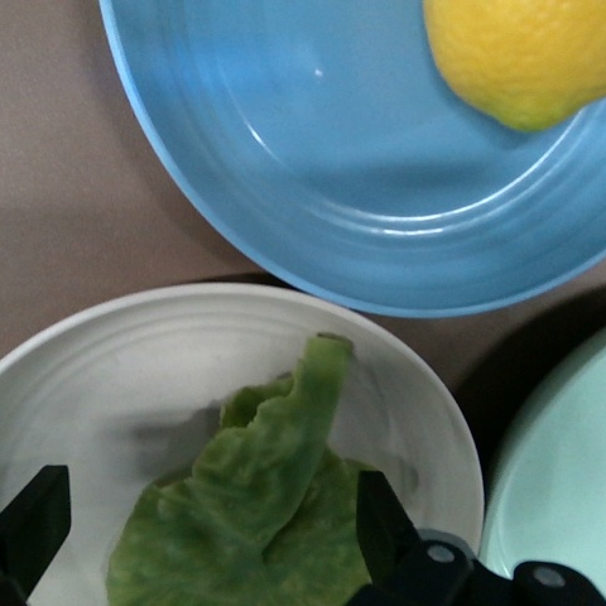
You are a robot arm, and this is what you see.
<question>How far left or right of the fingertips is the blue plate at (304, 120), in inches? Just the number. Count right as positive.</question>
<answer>1.1</answer>
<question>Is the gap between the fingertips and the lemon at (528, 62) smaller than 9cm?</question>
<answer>no</answer>
